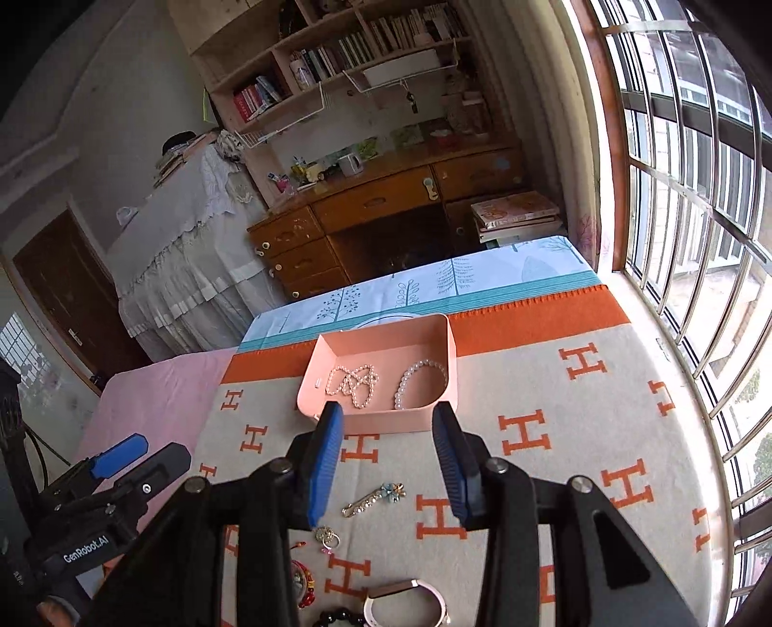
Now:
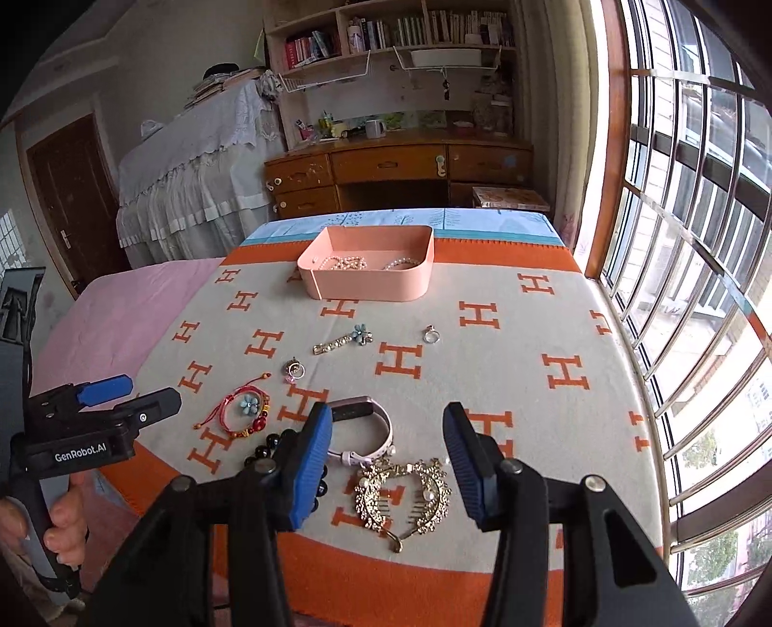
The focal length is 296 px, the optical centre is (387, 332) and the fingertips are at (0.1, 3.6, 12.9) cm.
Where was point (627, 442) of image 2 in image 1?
[689, 546]
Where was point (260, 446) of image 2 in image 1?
[317, 622]
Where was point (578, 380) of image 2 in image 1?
[642, 492]
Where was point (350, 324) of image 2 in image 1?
[376, 472]
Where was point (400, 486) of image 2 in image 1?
out of view
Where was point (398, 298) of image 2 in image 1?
[424, 427]
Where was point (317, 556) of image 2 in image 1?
out of view
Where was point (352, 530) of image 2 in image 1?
out of view
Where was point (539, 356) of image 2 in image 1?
[598, 475]
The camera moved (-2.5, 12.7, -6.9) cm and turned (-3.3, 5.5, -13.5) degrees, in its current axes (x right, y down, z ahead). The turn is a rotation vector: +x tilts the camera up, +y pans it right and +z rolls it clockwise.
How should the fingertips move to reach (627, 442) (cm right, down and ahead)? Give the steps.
Match in image 1: (689, 546)
Lens distortion: too large to triangulate
Depth ≈ 19.0 cm
Right of the camera ≈ 22.2 cm
Down from the camera ≈ 10.1 cm
From the fingertips = (right, down, depth) - fingertips = (22.2, 10.1, 19.0) - (0.1, 3.6, 12.9) = (22.1, 6.5, 6.1) cm
Would the fingertips close on that exact spot? no
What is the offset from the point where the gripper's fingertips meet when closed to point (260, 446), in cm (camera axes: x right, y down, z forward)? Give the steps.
Match in image 1: (317, 622)
Lens distortion: too large to triangulate
Depth ≈ 23.4 cm
Right of the camera ≈ -11.4 cm
Down from the camera ≈ 10.3 cm
From the fingertips = (right, down, depth) - fingertips = (-11.4, 10.3, 23.4) - (0.1, 3.6, 12.9) = (-11.5, 6.7, 10.5) cm
Would the fingertips close on that exact spot? no
